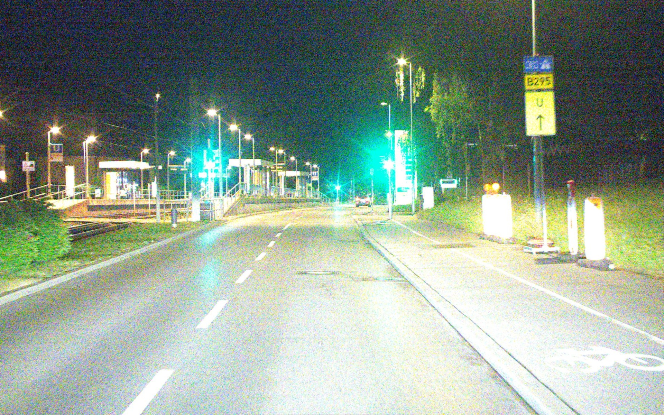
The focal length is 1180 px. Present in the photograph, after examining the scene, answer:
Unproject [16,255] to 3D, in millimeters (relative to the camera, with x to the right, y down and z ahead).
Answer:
(-5021, 827, 18965)

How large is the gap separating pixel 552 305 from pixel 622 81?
35645 mm

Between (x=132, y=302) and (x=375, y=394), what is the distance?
24.6 ft

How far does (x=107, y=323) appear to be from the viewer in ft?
44.3

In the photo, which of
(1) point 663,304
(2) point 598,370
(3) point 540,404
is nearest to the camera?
(3) point 540,404

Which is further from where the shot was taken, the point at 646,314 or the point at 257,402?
the point at 646,314

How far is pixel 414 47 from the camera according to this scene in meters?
64.1

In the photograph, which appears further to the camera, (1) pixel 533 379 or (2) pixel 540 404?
(1) pixel 533 379

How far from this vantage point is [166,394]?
895cm

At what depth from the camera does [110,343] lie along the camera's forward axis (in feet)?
38.5

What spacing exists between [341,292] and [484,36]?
25.5 meters

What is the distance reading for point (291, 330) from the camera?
1316cm

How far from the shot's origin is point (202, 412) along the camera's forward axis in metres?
8.35

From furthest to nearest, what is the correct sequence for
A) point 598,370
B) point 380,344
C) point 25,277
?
point 25,277
point 380,344
point 598,370

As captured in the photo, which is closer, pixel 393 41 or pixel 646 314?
pixel 646 314

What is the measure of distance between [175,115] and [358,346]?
3655cm

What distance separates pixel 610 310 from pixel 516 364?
14.2 ft

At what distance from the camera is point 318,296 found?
56.3 feet

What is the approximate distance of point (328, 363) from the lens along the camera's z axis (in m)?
10.6

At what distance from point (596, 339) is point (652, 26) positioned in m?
38.5

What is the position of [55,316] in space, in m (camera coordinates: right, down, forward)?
(-3.30, 1.35, 14.24)

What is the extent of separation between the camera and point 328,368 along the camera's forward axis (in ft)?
33.8

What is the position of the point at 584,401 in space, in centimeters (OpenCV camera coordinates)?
(178, 137, 828)
